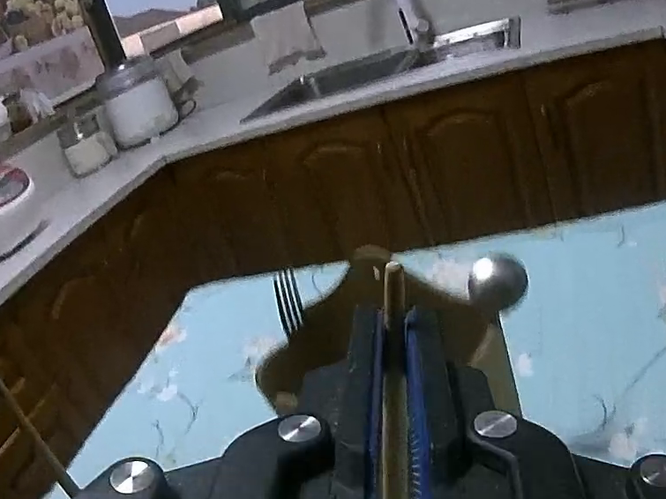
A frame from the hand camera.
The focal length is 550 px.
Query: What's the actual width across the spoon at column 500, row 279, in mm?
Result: about 36 mm
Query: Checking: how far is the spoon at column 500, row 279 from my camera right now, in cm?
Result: about 31.0 cm
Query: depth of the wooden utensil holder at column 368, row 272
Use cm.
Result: about 33.3 cm
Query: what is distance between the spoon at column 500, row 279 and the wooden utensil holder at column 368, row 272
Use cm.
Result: about 8.1 cm
